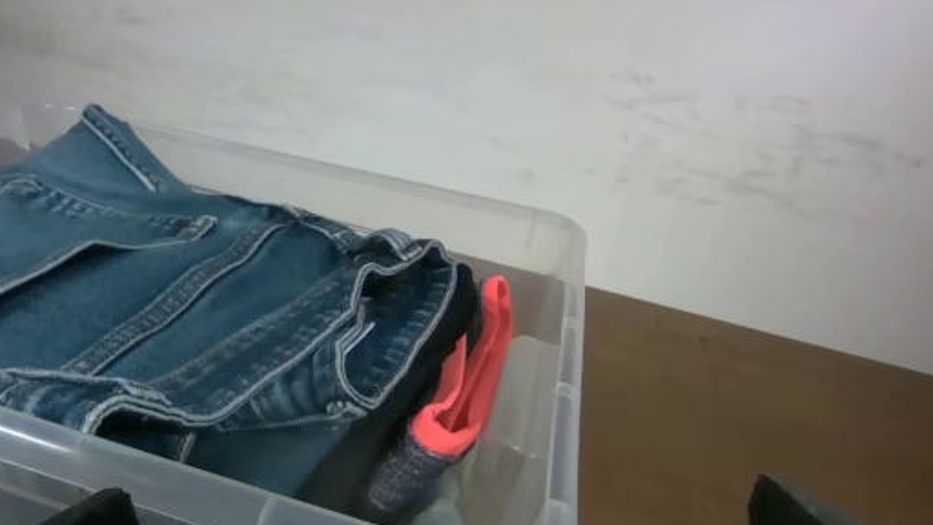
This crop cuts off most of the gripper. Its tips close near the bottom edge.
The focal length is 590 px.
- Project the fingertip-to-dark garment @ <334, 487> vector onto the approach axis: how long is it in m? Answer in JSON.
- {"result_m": 0.102}
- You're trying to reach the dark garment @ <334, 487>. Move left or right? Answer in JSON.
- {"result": "left"}
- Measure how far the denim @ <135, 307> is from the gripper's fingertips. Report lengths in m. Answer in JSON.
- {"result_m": 0.204}
